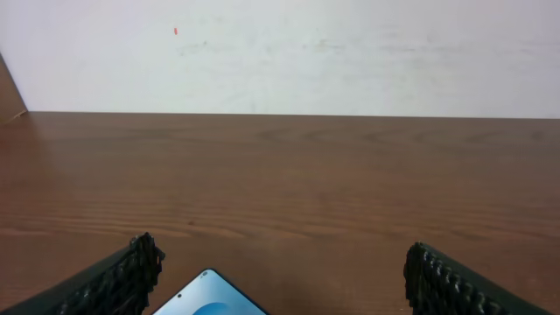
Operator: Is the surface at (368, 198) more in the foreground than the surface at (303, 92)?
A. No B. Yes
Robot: B.
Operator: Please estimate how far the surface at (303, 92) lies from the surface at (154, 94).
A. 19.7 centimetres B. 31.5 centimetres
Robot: B.
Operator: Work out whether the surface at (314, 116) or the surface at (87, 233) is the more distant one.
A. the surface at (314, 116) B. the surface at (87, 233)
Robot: A.
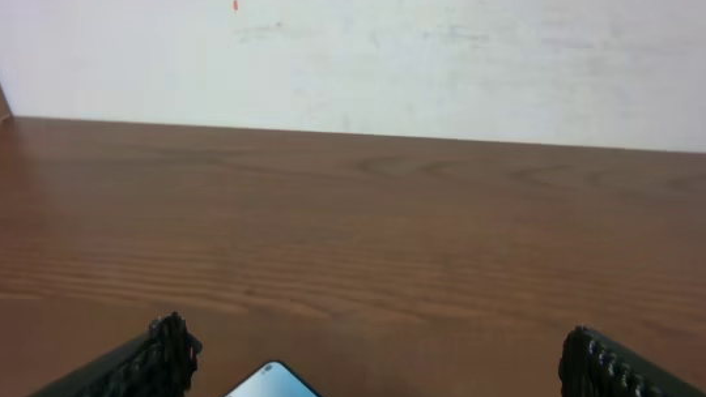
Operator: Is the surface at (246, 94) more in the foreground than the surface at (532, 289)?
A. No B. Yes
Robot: A.
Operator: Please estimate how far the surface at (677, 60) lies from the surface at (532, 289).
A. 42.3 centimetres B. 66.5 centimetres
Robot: A.
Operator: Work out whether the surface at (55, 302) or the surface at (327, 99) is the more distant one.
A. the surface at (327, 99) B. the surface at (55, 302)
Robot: A.
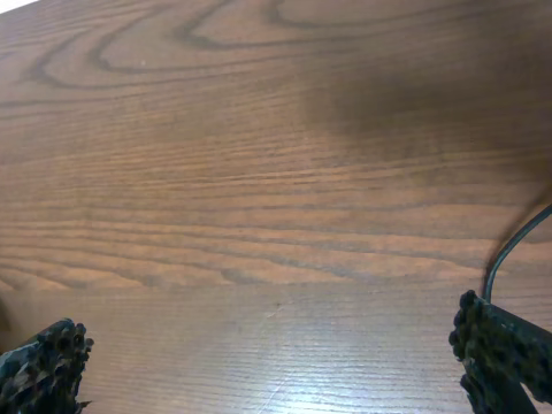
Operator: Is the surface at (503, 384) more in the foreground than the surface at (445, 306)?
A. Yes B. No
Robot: A.
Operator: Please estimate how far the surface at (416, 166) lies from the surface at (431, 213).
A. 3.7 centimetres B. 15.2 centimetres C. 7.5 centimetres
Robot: A.
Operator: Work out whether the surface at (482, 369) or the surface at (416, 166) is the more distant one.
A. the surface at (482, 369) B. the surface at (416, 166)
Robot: B.
